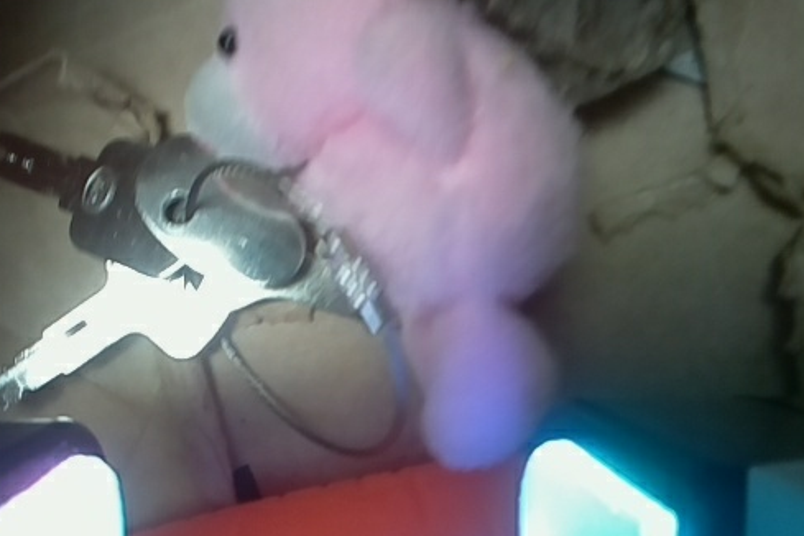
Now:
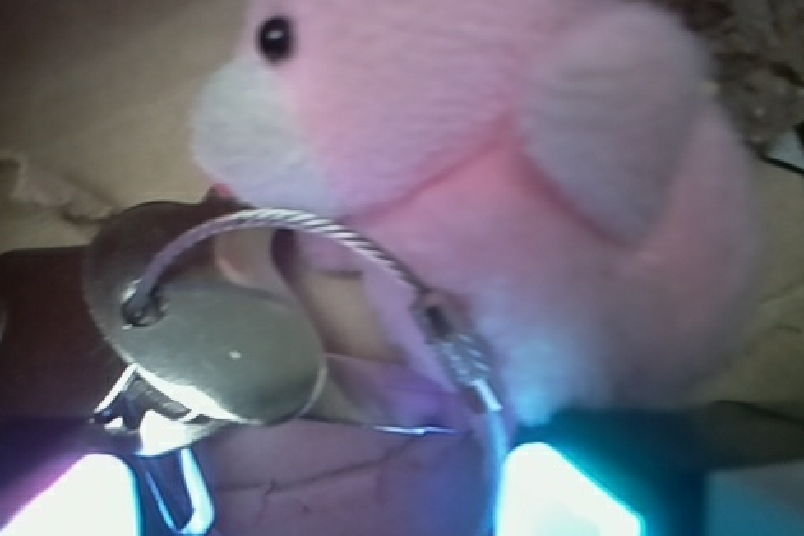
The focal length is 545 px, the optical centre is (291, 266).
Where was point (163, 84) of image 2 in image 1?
[174, 0]
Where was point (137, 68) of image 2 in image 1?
out of view
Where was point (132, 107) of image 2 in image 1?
[150, 18]
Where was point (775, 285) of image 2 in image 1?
[654, 178]
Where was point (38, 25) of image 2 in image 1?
out of view
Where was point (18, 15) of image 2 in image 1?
out of view
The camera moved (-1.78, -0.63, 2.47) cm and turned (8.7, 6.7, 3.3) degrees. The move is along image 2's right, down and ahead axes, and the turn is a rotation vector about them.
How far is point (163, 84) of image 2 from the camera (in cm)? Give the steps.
Same point in image 1: (174, 0)
Lens distortion: small
Corrected for the turn = (174, 0) rotated by (-8.7, -6.7, -3.3) degrees = (102, 98)
Shift in x = 102 - 163 = -61 px
Pixels from centre = 102 - 291 = -189 px
Depth = (focal length * move right - pixels from centre * move ahead) / shift = (545 * (-1.78) - (-189) * 2.47) / (-61) = (-970.1 - (-466.83)) / (-61) = -503.27 / (-61) = 8.3 cm
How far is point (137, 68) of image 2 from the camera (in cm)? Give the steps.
Same point in image 1: out of view, so can't triangulate
Estimated depth ~ 7.9 cm
